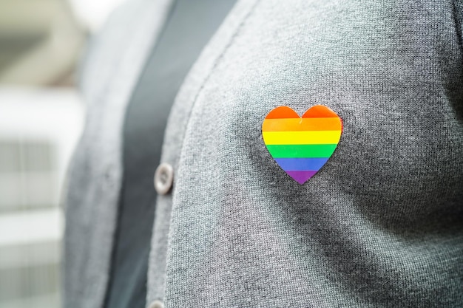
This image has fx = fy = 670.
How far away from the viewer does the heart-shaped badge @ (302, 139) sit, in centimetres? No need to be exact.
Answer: 39
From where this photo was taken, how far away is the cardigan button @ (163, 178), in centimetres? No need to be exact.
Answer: 43
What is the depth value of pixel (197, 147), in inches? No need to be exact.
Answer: 16
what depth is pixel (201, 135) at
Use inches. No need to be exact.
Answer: 16
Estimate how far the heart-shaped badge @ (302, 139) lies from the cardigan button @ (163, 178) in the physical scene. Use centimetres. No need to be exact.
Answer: 10
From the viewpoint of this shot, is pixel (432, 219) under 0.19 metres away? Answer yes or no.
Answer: no
